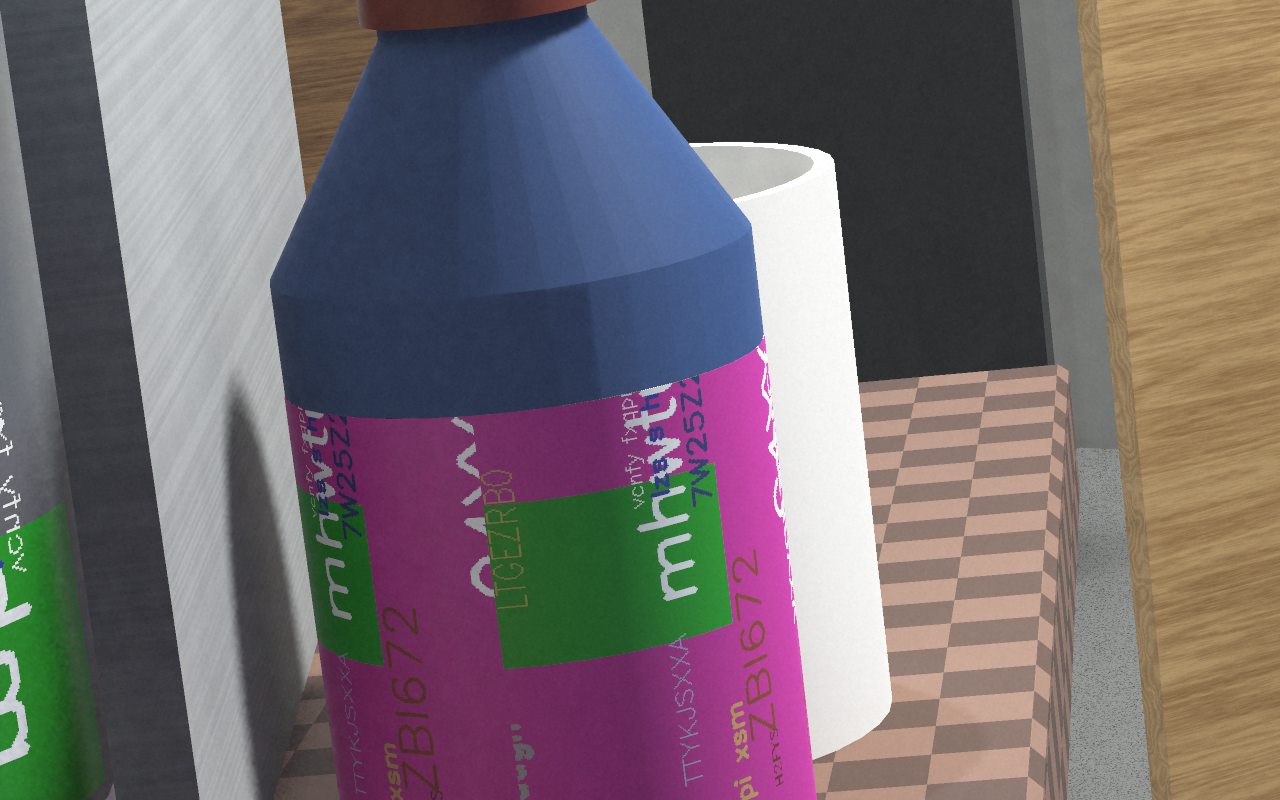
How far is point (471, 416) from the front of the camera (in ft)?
1.62

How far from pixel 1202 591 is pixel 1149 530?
37 millimetres

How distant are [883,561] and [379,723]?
248 millimetres

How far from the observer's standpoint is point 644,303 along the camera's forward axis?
49.4 centimetres

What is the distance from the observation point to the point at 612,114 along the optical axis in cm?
50.2

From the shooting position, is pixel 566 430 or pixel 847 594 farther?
pixel 847 594

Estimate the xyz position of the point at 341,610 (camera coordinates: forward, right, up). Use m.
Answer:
(0.511, -0.037, -0.026)

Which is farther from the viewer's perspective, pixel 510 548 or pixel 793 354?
pixel 793 354

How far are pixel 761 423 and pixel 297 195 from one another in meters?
0.29

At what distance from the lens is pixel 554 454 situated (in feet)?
1.62

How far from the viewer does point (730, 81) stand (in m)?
3.24

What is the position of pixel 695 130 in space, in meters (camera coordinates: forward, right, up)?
(3.252, 0.043, 0.210)

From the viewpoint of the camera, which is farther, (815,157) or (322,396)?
(815,157)

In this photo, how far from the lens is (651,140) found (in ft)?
1.66

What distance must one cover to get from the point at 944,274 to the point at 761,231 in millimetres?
2649

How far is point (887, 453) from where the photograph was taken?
830 mm

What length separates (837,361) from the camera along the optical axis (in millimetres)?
633

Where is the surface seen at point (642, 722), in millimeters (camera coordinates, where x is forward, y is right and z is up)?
(501, 0, -39)

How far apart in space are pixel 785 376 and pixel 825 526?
0.03m

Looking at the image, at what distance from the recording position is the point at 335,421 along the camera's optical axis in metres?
0.50
